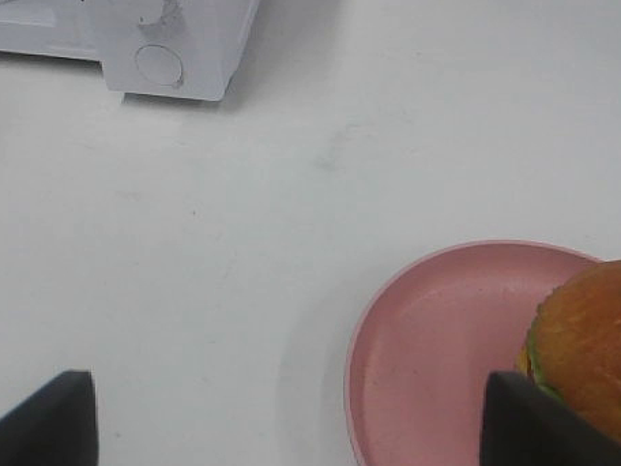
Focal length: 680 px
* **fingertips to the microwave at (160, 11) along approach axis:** 37.6 cm.
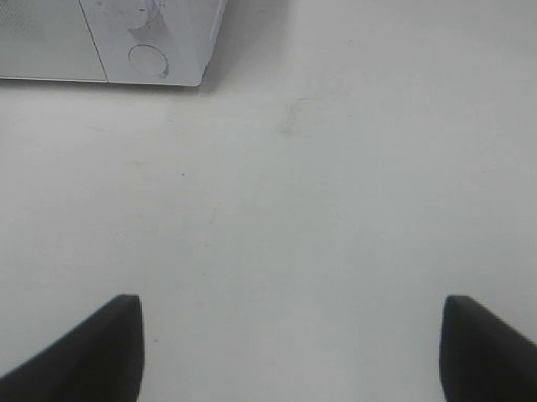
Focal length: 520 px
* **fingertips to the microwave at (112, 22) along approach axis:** 37.4 cm.
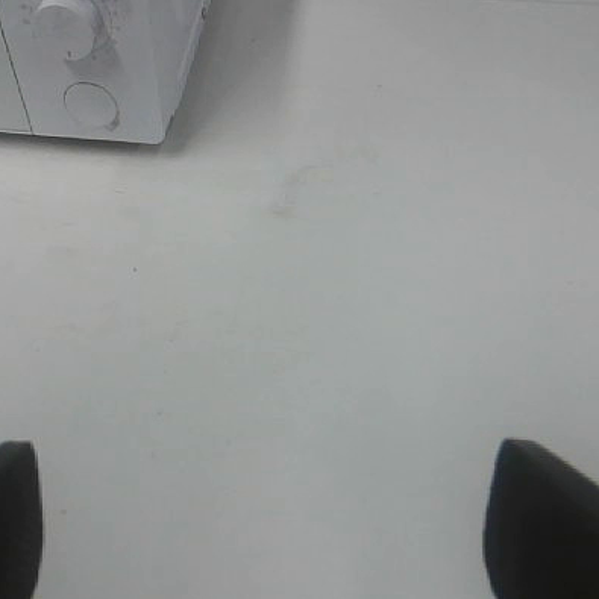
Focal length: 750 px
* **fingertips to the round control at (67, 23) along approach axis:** 36.6 cm.
